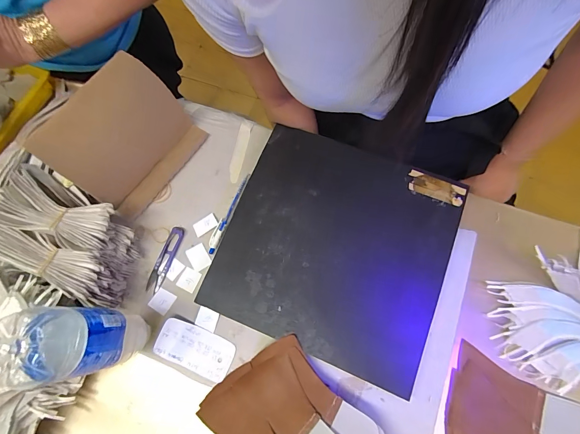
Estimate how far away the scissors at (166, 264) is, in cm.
46.7
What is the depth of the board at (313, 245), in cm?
44.3
